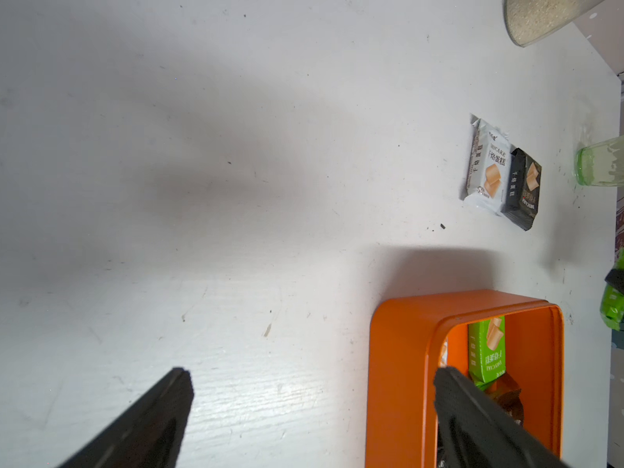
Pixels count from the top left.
Operator: What advance is still needed to bring the fingertips level with the white packet at pixel (489,155)?
Options: 20.8 cm | 10.0 cm | 4.8 cm | 43.4 cm
Robot: 20.8 cm
Operator: How far do the fingertips need to slide left or right to match up with the black packet at pixel (525,174)?
Options: 24.3 cm to the right | 24.3 cm to the left
Robot: 24.3 cm to the right
Operator: From fingertips to the green packet at pixel (486,342), what's the distance?
Options: 23.3 cm | 12.2 cm | 44.4 cm
Robot: 23.3 cm
